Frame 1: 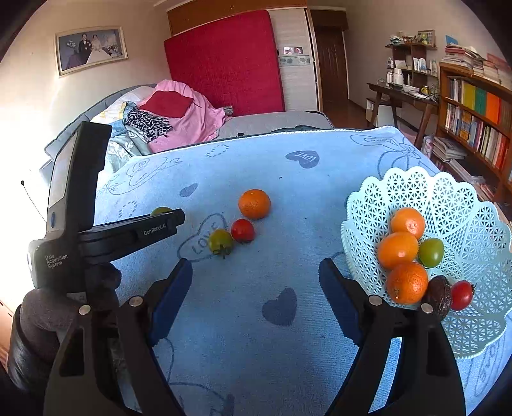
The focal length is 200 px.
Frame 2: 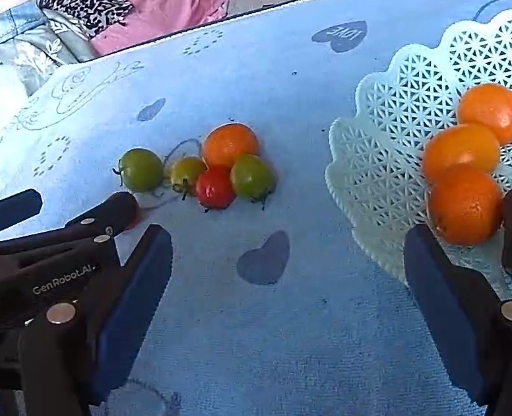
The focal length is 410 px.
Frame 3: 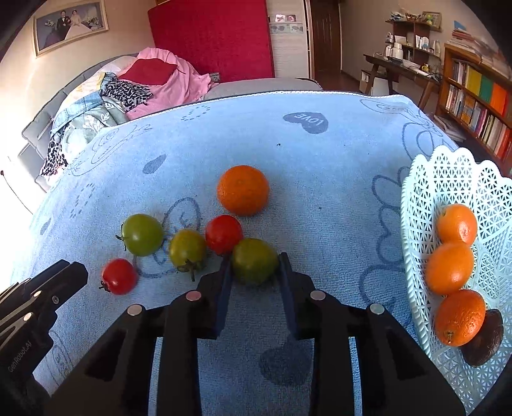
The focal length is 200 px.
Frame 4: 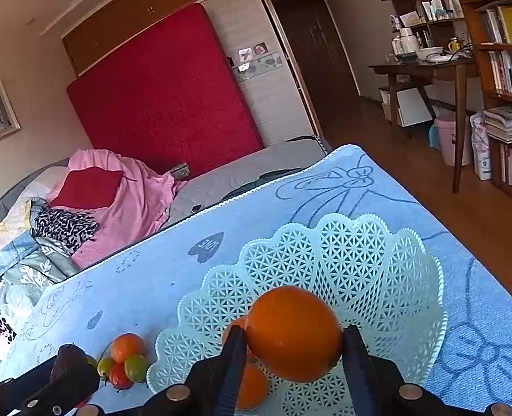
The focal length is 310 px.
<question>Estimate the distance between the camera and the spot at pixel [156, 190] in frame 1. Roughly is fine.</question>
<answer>346 millimetres</answer>
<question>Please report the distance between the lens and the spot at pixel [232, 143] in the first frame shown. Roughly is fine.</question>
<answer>484 millimetres</answer>
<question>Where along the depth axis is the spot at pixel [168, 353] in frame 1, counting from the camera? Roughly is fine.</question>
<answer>133 millimetres</answer>
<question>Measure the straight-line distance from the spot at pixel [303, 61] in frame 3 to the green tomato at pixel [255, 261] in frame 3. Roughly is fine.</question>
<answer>3350 millimetres</answer>
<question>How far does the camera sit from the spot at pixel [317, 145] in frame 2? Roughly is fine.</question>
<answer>287 millimetres</answer>
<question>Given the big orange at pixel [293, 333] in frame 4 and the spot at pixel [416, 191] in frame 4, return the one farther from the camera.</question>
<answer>the spot at pixel [416, 191] in frame 4</answer>
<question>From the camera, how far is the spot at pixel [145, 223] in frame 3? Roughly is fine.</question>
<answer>131 millimetres</answer>
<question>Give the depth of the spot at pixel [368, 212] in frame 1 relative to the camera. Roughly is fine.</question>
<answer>182 millimetres</answer>
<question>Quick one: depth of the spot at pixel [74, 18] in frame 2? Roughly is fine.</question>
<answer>1145 millimetres</answer>
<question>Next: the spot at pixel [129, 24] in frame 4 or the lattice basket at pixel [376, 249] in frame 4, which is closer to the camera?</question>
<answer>the lattice basket at pixel [376, 249] in frame 4</answer>
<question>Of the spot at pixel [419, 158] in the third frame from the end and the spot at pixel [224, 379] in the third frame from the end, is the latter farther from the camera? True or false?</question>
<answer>false</answer>
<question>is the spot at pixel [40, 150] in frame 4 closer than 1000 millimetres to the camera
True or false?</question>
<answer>false</answer>
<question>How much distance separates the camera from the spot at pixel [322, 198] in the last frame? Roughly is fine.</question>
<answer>426 millimetres</answer>
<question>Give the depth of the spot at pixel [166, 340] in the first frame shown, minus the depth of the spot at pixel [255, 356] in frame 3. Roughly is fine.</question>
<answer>52 millimetres</answer>
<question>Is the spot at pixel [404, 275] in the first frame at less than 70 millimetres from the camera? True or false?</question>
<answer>false</answer>
